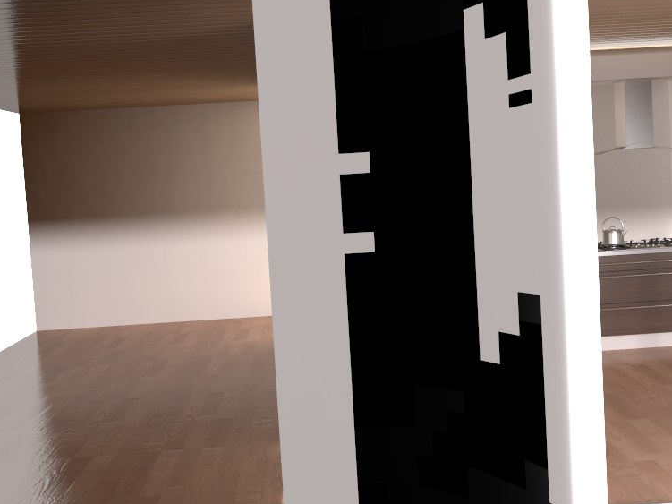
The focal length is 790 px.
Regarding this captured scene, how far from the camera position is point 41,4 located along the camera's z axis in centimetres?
409

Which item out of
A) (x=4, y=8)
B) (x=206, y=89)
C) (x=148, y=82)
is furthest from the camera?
(x=206, y=89)

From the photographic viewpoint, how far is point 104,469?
4.96 m

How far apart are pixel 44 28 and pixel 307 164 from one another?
2.19m

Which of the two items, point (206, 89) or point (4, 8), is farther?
point (206, 89)

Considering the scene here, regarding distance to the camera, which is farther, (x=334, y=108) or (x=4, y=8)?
(x=4, y=8)

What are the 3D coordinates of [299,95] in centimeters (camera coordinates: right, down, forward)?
(-16, -70, 351)

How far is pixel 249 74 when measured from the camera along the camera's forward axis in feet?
24.0

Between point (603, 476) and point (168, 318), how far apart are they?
23.3ft

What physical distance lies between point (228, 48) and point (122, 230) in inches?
184

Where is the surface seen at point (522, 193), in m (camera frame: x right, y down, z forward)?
(0.84, -0.26, 3.58)

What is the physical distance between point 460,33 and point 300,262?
4.11 ft

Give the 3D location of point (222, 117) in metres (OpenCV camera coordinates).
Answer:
(-1.41, -1.67, 9.80)

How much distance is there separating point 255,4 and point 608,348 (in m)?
5.09

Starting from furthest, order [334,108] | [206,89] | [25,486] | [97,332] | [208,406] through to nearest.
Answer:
[97,332]
[206,89]
[208,406]
[25,486]
[334,108]

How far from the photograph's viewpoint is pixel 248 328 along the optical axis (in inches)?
365

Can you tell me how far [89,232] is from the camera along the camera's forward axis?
9.88 meters

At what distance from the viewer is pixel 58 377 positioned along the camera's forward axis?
7449mm

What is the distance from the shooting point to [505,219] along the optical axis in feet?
11.8

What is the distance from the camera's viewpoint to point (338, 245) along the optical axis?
3.58 metres

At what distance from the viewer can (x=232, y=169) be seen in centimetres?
986

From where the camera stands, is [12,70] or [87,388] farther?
[87,388]

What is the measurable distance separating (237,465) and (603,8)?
370 centimetres
